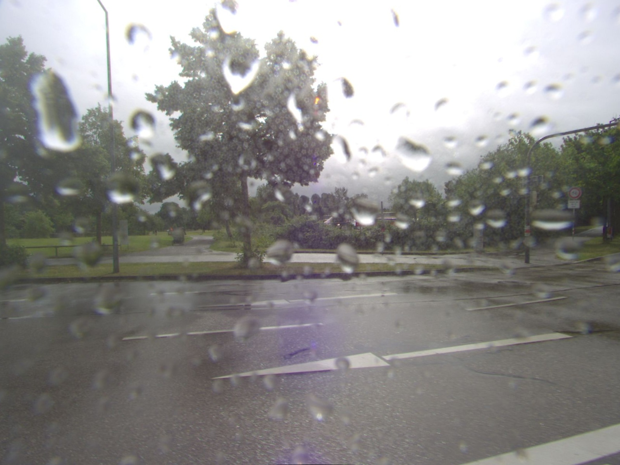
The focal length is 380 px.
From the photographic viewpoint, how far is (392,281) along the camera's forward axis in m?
11.8

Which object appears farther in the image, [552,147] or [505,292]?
[552,147]

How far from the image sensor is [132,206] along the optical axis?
2422 cm

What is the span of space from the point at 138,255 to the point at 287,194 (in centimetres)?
1105

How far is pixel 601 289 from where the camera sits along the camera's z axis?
9.70 metres

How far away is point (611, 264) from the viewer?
16201 mm

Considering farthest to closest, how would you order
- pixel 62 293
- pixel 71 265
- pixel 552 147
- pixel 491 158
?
pixel 491 158
pixel 552 147
pixel 71 265
pixel 62 293

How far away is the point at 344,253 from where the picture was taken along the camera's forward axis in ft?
71.1

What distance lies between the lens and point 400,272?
45.6 feet

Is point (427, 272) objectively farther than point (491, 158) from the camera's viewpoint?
No

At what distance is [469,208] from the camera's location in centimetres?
2675

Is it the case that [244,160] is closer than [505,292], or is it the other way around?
[505,292]

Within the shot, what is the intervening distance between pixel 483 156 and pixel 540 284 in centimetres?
2489

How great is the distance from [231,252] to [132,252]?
618cm

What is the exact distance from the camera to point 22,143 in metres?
14.7

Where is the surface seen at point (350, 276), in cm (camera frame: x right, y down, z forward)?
(143, 152, 1356)

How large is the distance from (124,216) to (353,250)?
52.9 ft

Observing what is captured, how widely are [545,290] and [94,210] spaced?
75.8ft

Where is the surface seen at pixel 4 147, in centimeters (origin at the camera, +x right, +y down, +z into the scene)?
(-1179, -314, 1474)

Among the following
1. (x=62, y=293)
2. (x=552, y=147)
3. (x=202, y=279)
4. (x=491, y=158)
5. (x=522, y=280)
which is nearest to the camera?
(x=62, y=293)

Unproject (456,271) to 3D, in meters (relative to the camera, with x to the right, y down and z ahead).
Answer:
(5.55, 1.44, 14.36)

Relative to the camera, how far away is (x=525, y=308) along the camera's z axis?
746cm

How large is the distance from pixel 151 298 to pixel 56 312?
194 centimetres
